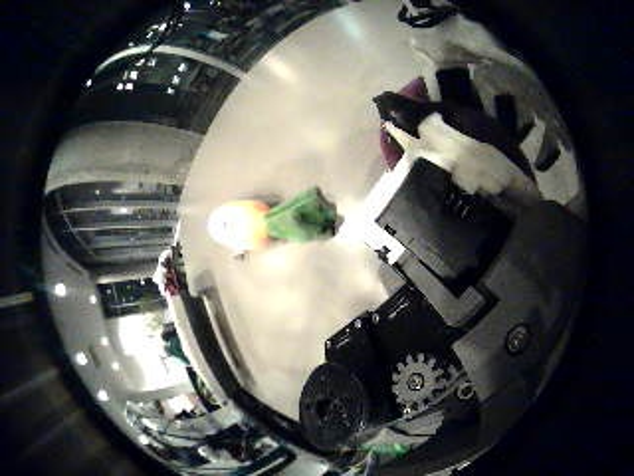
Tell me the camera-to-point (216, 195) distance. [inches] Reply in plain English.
It's roughly 12.0 inches from the lens.
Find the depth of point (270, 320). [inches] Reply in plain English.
Maybe 8.1 inches.
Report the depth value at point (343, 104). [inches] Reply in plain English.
5.1 inches or so.
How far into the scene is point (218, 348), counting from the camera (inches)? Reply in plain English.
That's 11.7 inches.
